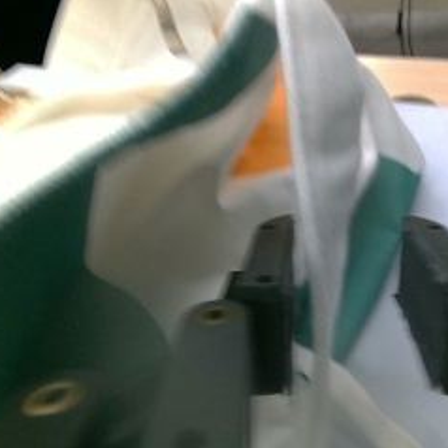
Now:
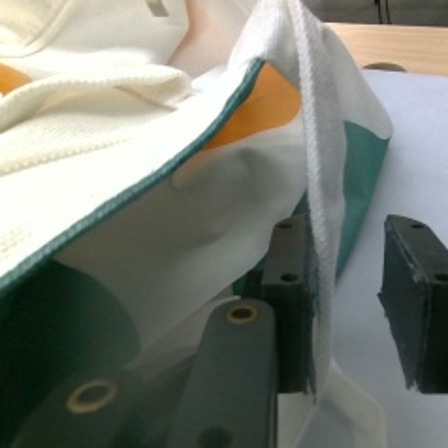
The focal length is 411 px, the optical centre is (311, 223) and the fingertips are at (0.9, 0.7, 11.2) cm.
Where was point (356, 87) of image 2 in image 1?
[393, 123]
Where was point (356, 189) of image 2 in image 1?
[390, 222]
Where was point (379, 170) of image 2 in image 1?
[411, 202]
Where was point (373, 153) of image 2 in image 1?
[406, 186]
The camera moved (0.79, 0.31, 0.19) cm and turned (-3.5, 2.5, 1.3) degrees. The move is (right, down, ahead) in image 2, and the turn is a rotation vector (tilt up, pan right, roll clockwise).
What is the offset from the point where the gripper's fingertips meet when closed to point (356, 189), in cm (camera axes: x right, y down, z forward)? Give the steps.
Same point in image 1: (390, 222)
Lens distortion: small
Without the rotation = (390, 222) rotated by (3.5, -2.5, -1.3) degrees = (371, 195)
Parallax in x = 371 − 356 = 15 px
Pixels from centre = 371 − 311 = 60 px
Depth = (focal length × move right − pixels from centre × move ahead) ÷ parallax = (411 × 0.79 − 60 × 0.19) ÷ 15 = (324.69 − 11.4) ÷ 15 = 313.29 ÷ 15 = 20.9 cm
Right of the camera = (x − centre x) × depth ÷ focal length = (356 − 311) × 20.9 ÷ 411 = 2.3 cm
Down from the camera = (y − centre y) × depth ÷ focal length = (189 − 223) × 20.9 ÷ 411 = -1.7 cm
From the fingertips = (right, down, depth) − fingertips = (2.3, -1.7, 20.9) − (0.9, 0.7, 11.2) = (1.4, -2.4, 9.7) cm
Between the fingers? no
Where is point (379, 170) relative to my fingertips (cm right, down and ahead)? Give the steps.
Same point in image 1: (411, 202)
Lens distortion: small
Without the rotation = (411, 202) rotated by (3.5, -2.5, -1.3) degrees = (392, 175)
Parallax in x = 392 − 379 = 13 px
Pixels from centre = 392 − 311 = 81 px
Depth = (focal length × move right − pixels from centre × move ahead) ÷ parallax = (411 × 0.79 − 81 × 0.19) ÷ 13 = (324.69 − 15.39) ÷ 13 = 309.3 ÷ 13 = 23.8 cm
Right of the camera = (x − centre x) × depth ÷ focal length = (379 − 311) × 23.8 ÷ 411 = 3.9 cm
Down from the camera = (y − centre y) × depth ÷ focal length = (170 − 223) × 23.8 ÷ 411 = -3.1 cm
From the fingertips = (right, down, depth) − fingertips = (3.9, -3.1, 23.8) − (0.9, 0.7, 11.2) = (3.0, -3.8, 12.6) cm
Between the fingers? no
